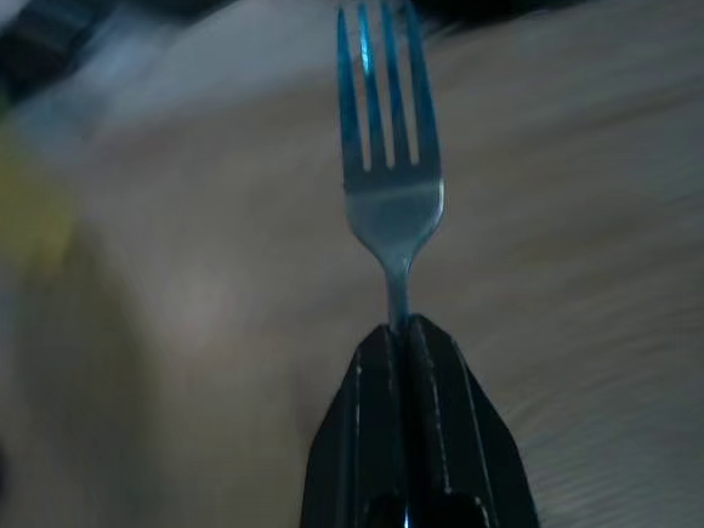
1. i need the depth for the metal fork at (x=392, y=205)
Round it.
Depth: 12 centimetres.
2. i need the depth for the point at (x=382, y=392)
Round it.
Depth: 8 centimetres.
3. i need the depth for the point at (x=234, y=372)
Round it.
Depth: 22 centimetres.
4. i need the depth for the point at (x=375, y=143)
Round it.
Depth: 12 centimetres.
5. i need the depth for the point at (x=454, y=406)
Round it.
Depth: 7 centimetres.
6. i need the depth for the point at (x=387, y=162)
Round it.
Depth: 12 centimetres.
